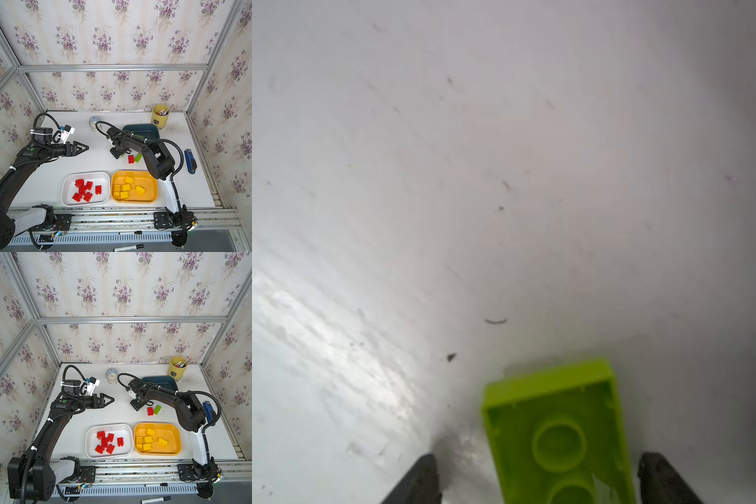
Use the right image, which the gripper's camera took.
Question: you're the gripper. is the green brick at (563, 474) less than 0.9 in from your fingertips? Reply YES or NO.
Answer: YES

